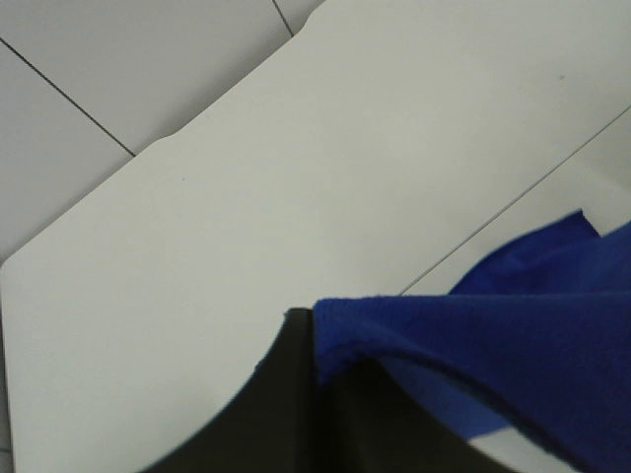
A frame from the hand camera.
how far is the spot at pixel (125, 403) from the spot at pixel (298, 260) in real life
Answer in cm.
The distance is about 31.3 cm.
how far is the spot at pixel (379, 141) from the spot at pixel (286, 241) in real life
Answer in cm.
The distance is about 20.8 cm.
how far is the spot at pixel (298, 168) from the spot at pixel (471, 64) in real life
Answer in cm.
The distance is about 30.8 cm.
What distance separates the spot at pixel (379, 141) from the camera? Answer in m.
Maybe 0.742 m.
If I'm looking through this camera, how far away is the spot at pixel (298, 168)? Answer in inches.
Roughly 31.0 in from the viewpoint.
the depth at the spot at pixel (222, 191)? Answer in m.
Around 0.831 m.
